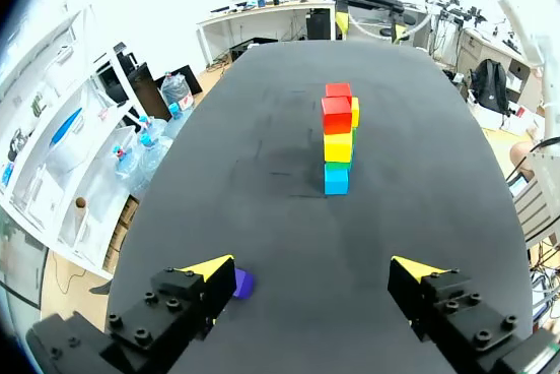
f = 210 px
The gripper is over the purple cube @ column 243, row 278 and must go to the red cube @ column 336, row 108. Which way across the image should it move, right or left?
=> Right
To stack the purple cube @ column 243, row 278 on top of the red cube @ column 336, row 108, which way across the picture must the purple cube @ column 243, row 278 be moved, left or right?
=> Right
